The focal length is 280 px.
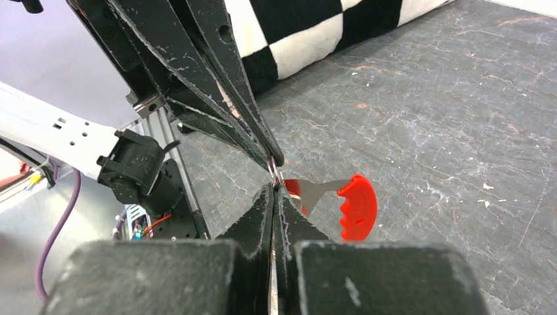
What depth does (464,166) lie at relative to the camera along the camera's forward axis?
14.99 inches

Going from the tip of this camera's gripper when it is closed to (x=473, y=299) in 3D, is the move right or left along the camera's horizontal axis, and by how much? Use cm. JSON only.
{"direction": "right", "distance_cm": 2.2}

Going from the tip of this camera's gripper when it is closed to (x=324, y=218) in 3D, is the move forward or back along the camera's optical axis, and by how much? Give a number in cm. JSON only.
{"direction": "forward", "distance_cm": 24.5}

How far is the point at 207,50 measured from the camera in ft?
0.472

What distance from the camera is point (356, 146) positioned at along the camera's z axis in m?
0.454

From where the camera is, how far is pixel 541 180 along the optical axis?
0.341 metres

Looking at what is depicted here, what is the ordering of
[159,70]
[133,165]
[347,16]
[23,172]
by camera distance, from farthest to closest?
[23,172] > [347,16] > [133,165] > [159,70]

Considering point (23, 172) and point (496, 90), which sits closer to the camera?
point (496, 90)

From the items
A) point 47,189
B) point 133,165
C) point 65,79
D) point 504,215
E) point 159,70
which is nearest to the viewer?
point 159,70

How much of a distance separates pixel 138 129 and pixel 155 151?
307 mm

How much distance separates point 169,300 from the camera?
0.029m

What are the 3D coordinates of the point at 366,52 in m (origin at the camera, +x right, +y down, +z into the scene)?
(0.187, -0.222, 0.594)

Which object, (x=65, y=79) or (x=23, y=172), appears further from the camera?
(x=23, y=172)

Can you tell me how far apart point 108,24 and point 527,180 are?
0.450 meters

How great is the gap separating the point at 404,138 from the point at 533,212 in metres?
0.177

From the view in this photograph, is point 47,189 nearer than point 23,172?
Yes

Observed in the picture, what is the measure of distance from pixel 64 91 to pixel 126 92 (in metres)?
0.120

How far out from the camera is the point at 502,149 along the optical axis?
37.8 cm

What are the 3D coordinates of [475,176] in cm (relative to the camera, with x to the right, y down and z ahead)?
(26.0, 2.3, 36.8)

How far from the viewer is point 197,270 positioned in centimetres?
3.1

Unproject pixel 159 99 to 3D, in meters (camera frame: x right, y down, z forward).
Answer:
(-0.078, -0.039, 0.187)

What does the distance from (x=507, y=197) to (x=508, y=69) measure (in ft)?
0.800

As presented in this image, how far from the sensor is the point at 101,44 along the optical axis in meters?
0.140

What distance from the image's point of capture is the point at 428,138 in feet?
1.391

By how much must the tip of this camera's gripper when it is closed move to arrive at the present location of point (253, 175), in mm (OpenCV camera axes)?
(-39, 12, 333)

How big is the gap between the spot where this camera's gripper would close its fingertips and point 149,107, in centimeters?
10.5

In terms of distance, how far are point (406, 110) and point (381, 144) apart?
0.080m
